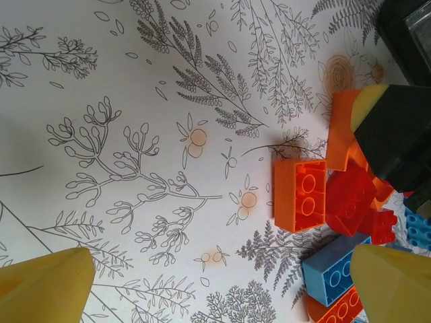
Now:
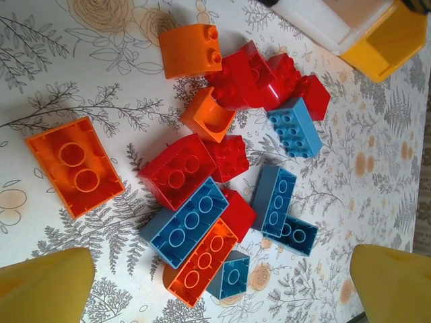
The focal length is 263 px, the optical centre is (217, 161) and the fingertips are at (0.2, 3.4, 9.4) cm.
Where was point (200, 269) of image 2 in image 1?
[337, 317]
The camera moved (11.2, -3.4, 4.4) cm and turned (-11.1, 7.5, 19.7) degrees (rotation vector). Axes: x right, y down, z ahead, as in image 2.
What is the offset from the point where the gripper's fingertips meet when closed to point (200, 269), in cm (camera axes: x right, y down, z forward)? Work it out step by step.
Same point in image 1: (337, 317)
Lens distortion: small
With the camera's turn undone = (337, 317) rotated by (11.1, -7.5, -19.7) degrees = (322, 213)
Parallax in x = 322 - 200 = 122 px
Pixels from centre = 322 - 217 = 105 px
Depth = (focal length * move right - pixels from centre * move ahead) / parallax = (263 * 11.2 - 105 * 4.4) / 122 = (2945.6 - 462) / 122 = 2483.6 / 122 = 20.4 cm
Right of the camera = (x - centre x) * depth / focal length = (200 - 217) * 20.4 / 263 = -1.3 cm
Down from the camera = (y - centre y) * depth / focal length = (269 - 161) * 20.4 / 263 = 8.4 cm
From the fingertips = (right, down, depth) - fingertips = (-1.3, 8.4, 20.4) - (0.2, 3.4, 9.4) = (-1.5, 5.0, 11.0) cm
Would closing now pinch that exact spot? no
